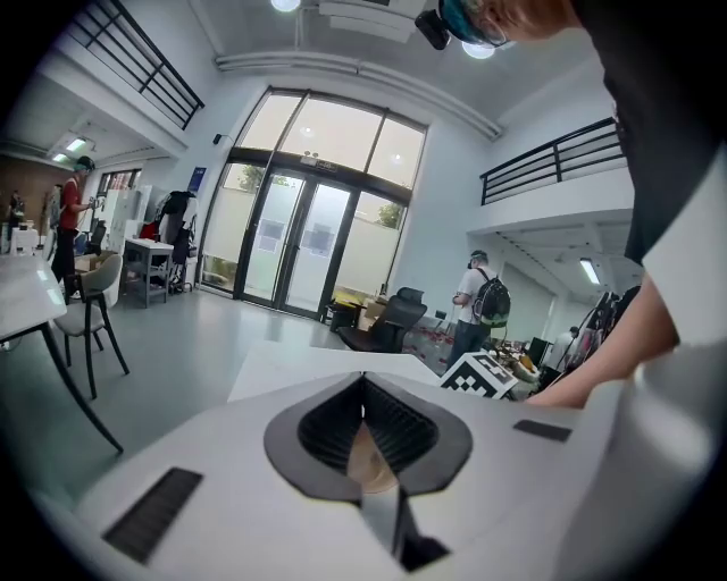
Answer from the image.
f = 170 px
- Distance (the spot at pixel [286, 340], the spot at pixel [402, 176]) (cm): 334
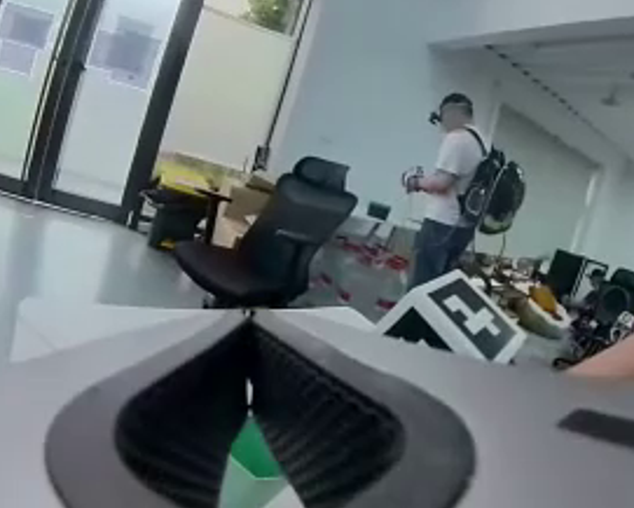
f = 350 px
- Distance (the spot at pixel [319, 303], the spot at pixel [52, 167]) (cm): 228
